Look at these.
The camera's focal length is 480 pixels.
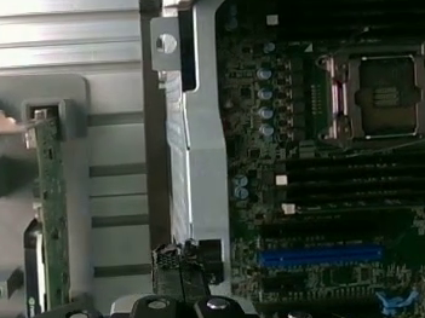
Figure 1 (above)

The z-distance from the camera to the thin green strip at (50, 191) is 29.3 cm.
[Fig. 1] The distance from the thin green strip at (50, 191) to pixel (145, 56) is 12.2 cm.
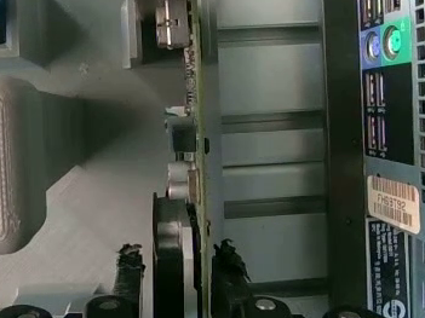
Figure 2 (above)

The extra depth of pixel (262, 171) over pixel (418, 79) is 5.7 cm.
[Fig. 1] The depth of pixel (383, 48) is 36.5 cm.
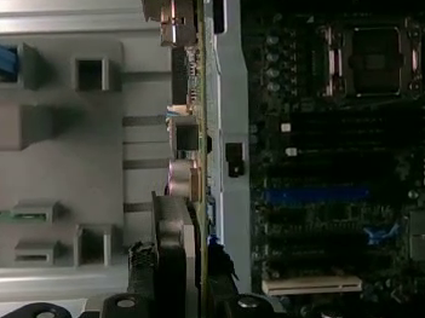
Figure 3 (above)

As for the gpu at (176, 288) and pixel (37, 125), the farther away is pixel (37, 125).
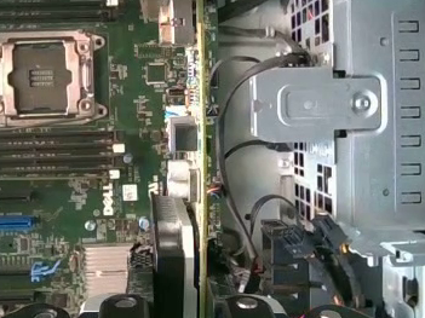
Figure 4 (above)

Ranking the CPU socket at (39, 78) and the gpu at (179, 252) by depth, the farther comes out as the CPU socket.
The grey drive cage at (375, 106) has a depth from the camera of 32.6 cm.
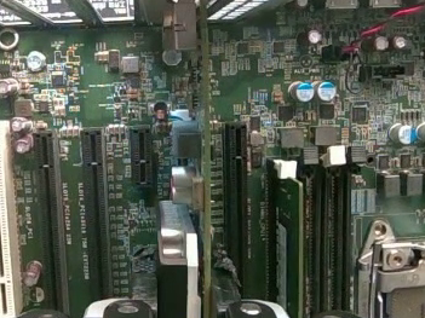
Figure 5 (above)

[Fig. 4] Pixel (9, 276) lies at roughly 37.7 cm from the camera.
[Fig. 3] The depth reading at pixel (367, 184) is 44.9 cm.
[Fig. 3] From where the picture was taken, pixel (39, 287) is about 43.2 cm away.
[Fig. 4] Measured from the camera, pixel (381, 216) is 33.2 cm away.
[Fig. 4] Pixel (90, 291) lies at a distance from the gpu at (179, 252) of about 27.6 cm.
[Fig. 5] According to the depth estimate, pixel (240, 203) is 21.5 cm from the camera.
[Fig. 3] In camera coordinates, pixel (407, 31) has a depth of 43.5 cm.
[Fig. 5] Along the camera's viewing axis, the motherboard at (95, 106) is 20.3 cm out.
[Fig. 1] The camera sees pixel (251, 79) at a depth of 35.5 cm.
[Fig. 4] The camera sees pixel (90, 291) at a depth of 38.5 cm.
